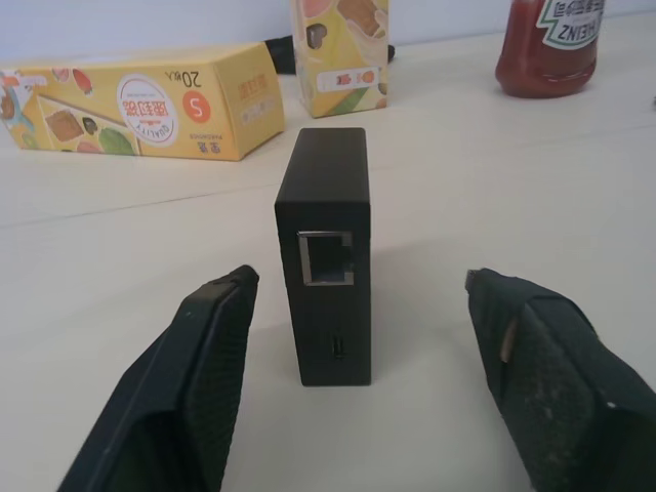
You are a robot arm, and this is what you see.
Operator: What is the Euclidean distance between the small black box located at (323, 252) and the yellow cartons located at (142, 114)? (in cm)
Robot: 24.0
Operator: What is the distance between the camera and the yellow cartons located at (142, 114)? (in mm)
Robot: 272
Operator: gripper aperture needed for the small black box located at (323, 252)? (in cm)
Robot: 1.9
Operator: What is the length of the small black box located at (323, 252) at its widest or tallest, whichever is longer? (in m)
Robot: 0.078
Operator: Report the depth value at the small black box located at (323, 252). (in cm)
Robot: 8.8
